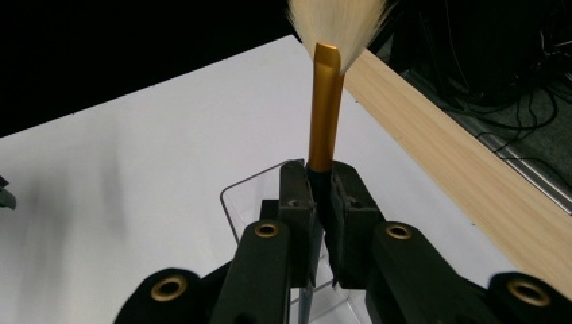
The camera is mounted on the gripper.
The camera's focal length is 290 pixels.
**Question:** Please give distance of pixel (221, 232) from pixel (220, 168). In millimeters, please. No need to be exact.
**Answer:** 85

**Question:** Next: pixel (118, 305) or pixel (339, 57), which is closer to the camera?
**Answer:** pixel (339, 57)

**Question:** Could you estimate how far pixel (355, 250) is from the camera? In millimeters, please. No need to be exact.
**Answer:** 76

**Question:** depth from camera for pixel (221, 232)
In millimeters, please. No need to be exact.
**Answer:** 300

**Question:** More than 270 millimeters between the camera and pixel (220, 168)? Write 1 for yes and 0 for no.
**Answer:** 1

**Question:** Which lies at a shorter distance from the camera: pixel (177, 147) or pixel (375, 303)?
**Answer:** pixel (375, 303)

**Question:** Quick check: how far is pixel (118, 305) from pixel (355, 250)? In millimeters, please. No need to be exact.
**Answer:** 281

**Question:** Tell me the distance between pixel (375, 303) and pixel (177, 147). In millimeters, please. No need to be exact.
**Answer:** 354

